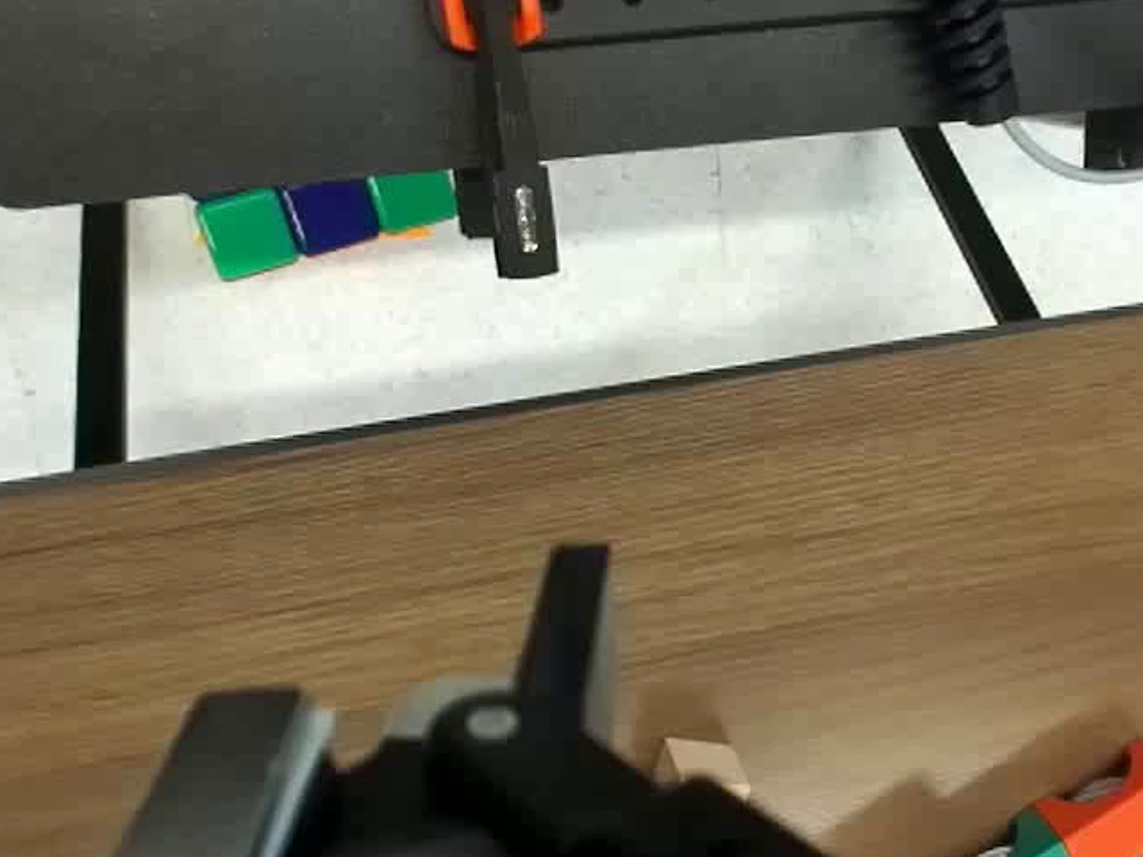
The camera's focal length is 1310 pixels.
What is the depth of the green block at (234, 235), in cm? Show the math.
Physical size ≈ 6.5 cm
Edge pixels: (205, 244), (287, 221)
Size in the image = √((287 − 205)² + (244 − 221)²) = 85 px
Depth = focal length × physical size / size in the image = 1310 × 6.5 / 85 = 100.2 cm
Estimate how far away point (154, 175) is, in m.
0.417
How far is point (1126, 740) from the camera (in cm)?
59.3
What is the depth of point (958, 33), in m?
0.456
